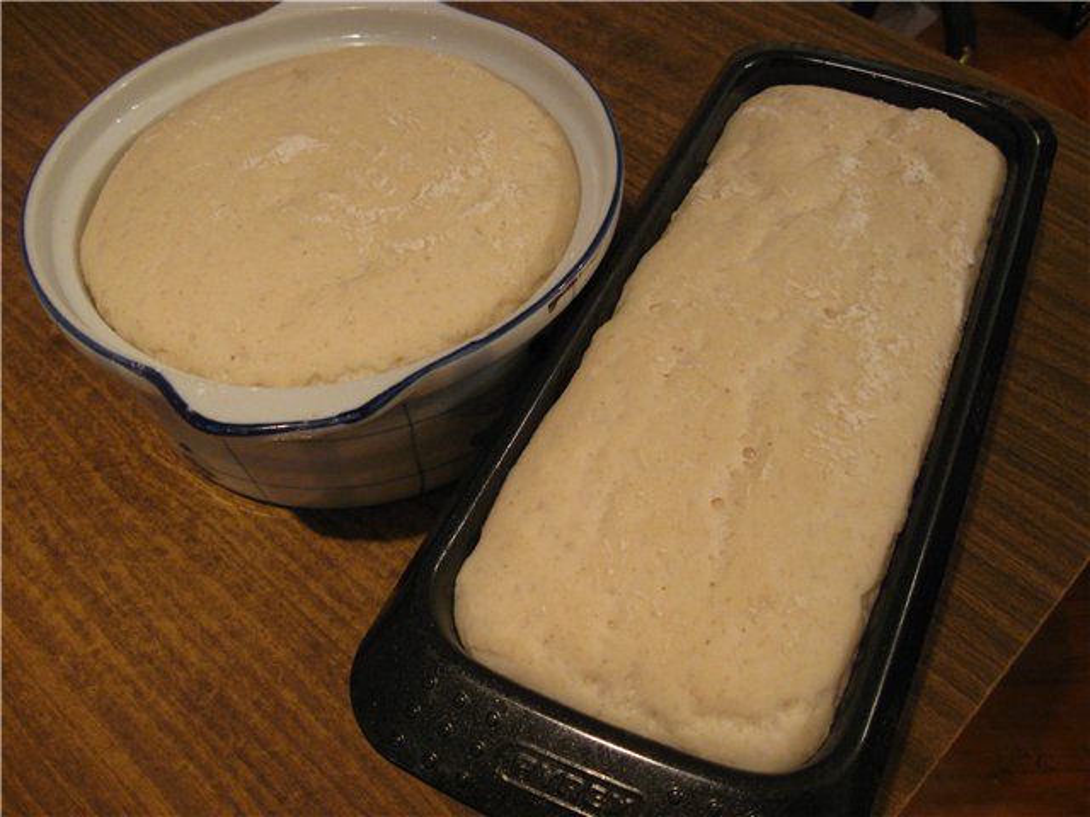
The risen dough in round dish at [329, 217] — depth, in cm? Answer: 52.7 cm
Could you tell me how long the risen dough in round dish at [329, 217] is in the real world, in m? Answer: 0.175 m
